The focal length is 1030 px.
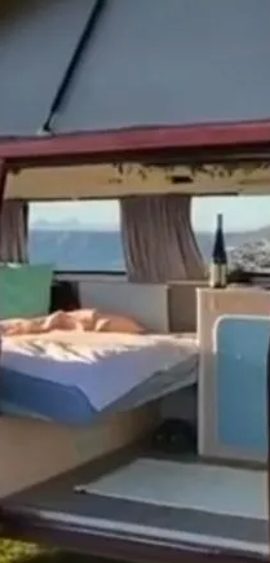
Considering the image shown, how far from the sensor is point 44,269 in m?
7.49

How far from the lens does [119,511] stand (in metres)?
4.40

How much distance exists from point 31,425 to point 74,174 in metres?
1.42

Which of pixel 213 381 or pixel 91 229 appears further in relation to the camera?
pixel 91 229

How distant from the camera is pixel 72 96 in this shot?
181 inches

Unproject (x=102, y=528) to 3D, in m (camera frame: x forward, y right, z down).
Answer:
(3.95, -0.12, 0.94)

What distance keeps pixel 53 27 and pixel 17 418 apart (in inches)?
70.8

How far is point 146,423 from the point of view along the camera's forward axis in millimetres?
6136

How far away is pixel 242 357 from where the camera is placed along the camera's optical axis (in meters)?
5.72

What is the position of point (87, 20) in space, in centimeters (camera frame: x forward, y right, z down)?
(464, -22, -119)

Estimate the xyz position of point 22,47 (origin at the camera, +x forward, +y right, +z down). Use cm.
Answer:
(476, -52, -109)

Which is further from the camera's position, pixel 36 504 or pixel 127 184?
pixel 127 184

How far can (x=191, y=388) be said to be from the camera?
614 centimetres

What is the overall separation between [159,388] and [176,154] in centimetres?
204

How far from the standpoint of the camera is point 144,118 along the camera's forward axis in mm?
4475

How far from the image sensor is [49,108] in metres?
4.63

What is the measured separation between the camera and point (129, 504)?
4.56 meters

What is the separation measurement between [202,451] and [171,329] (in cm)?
152

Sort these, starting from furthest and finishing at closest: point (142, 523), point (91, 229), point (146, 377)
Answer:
1. point (91, 229)
2. point (146, 377)
3. point (142, 523)

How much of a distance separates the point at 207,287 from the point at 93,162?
2.55 meters

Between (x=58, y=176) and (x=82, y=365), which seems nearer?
(x=82, y=365)

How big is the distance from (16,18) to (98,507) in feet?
7.41

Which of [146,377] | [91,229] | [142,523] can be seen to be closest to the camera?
[142,523]
